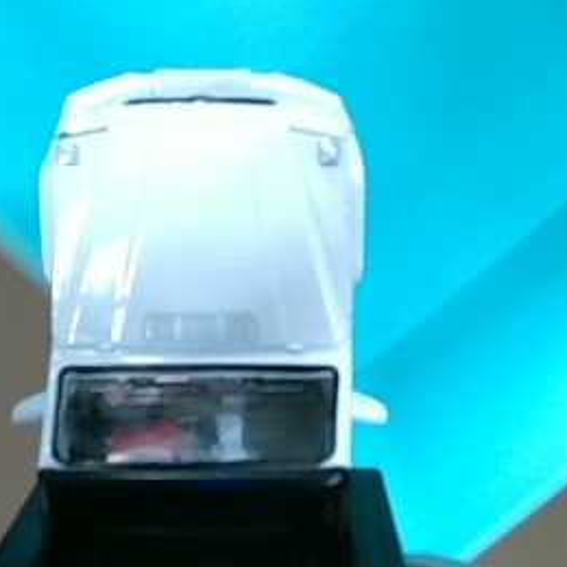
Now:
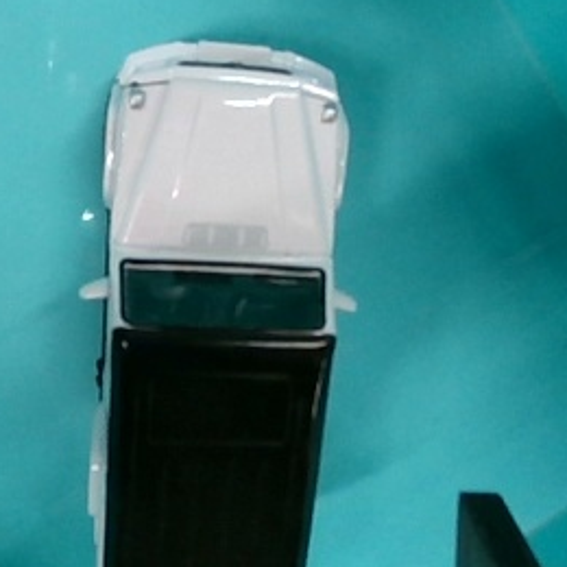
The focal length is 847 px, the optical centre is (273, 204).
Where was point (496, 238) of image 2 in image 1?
out of view
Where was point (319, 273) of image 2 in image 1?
moved
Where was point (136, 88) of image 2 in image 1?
moved
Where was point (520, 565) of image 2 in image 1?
on the gripper
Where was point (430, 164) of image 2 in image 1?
out of view
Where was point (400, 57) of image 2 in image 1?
out of view
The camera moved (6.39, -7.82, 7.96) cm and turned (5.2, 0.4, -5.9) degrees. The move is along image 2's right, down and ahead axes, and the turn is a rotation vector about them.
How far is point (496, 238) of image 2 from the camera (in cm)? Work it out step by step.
In image 1: out of view, so can't triangulate
Estimated depth ≈ 22.1 cm
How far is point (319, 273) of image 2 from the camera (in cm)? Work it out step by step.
In image 1: it moved, so can't triangulate
Estimated depth ≈ 17.4 cm
